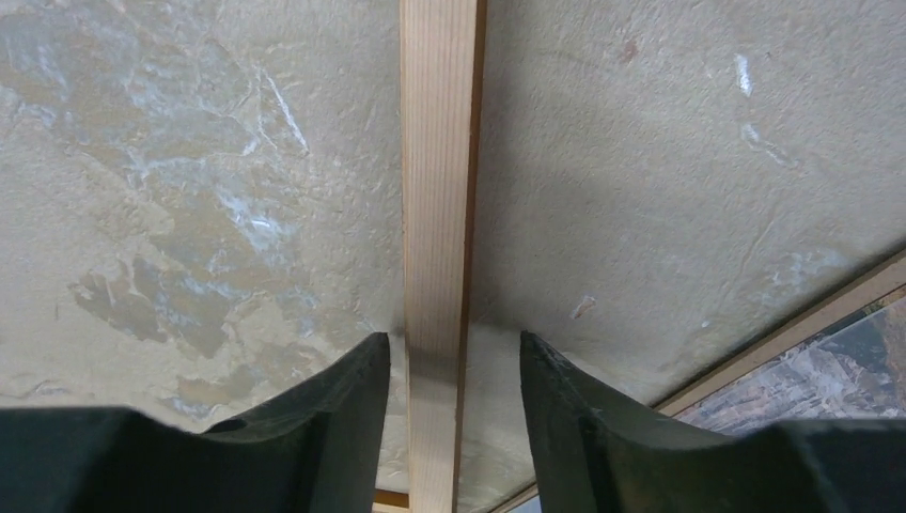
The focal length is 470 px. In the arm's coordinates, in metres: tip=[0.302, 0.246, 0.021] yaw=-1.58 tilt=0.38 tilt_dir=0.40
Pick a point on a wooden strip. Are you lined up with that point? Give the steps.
Wooden strip: pixel (441, 24)
Spot straight below the gripper: (455, 345)
Gap right in the picture ≈ -0.002 m
Gap up in the picture ≈ 0.091 m
Picture right, in the arm's axes = (cos(yaw), sin(yaw)) = (cos(-1.58), sin(-1.58)) = (-0.009, -1.000)
Picture up, in the arm's axes = (-sin(yaw), cos(yaw)) = (1.000, -0.009)
Move = gap right · picture right + gap up · picture up = -0.002 · (-0.009, -1.000) + 0.091 · (1.000, -0.009) = (0.091, 0.001) m
Goal = tip + move = (0.302, 0.246) + (0.091, 0.001) = (0.393, 0.247) m
Length of the move = √(0.091² + 0.001²) = 0.091 m
Lined up (within 0.02 m)? 0.091 ≥ 0.02, so no
